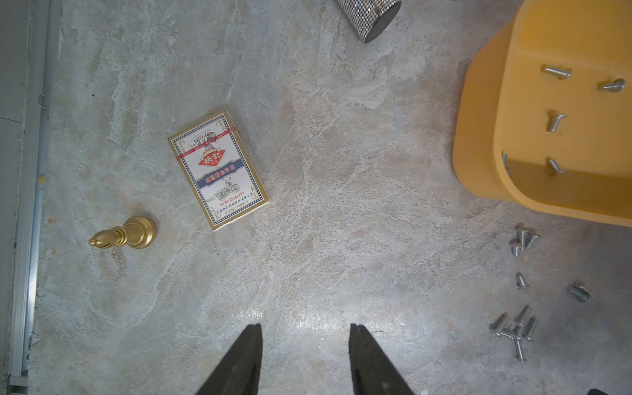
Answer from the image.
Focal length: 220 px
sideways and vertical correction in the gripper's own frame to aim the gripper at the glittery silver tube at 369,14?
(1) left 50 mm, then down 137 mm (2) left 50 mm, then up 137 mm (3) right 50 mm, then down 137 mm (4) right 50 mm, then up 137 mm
4
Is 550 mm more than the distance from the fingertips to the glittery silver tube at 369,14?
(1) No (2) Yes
2
